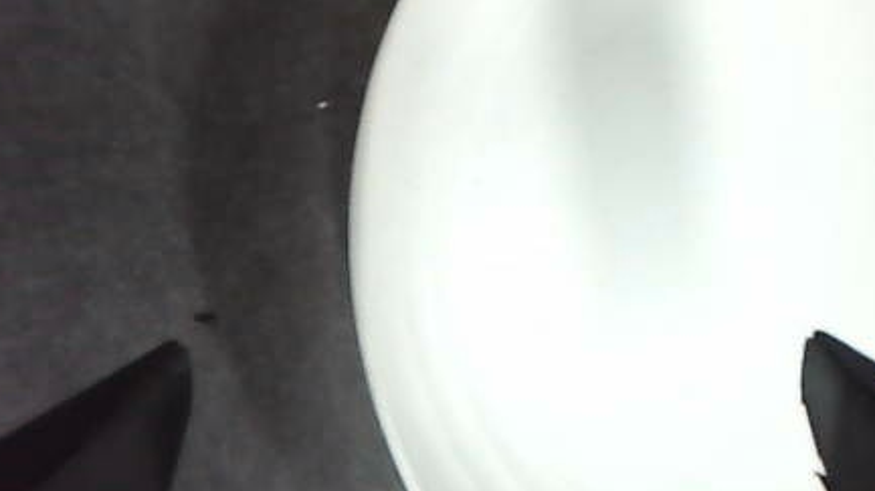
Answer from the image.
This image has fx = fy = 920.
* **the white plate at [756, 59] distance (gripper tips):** 11.9 cm.
